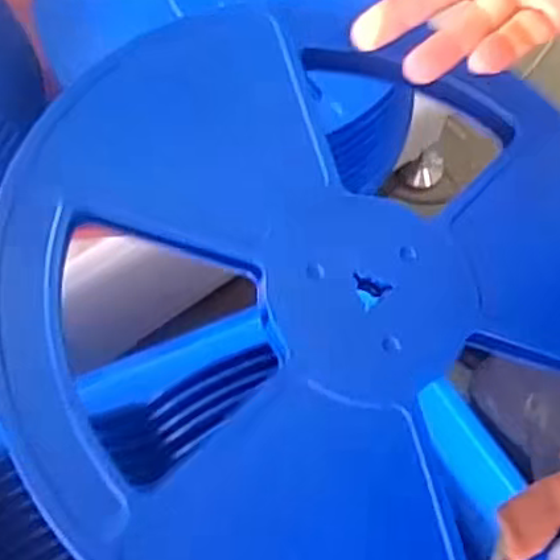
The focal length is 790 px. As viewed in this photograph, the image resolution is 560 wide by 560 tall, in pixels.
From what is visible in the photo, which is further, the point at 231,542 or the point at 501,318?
the point at 501,318

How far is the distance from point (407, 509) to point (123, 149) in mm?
205

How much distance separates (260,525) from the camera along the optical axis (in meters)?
0.321

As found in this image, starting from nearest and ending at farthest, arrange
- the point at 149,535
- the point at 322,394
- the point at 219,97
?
the point at 149,535 < the point at 322,394 < the point at 219,97

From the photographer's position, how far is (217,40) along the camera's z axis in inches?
15.76

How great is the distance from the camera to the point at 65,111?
364 mm

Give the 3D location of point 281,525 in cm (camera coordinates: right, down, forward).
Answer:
(0.1, 10.1, 32.5)

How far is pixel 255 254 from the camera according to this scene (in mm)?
357

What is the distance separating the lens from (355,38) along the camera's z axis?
382 millimetres

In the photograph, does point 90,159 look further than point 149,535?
Yes

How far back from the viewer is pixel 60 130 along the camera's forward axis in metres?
0.360

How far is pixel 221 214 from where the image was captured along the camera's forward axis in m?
0.364

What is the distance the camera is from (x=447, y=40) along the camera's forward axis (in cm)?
36.2

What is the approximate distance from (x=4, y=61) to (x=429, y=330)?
498 mm

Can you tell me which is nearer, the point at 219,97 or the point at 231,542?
the point at 231,542

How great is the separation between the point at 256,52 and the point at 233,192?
8.0 centimetres

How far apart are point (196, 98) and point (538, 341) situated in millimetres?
202

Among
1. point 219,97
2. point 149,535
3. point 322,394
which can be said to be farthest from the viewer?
point 219,97

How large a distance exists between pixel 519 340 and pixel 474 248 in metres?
0.049

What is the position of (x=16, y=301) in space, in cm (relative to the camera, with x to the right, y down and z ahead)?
(-10.7, 0.9, 33.1)

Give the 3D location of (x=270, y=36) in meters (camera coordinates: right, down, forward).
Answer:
(-0.005, -0.124, 0.406)

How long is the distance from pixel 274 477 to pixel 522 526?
0.361 feet

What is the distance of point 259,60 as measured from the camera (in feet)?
1.316
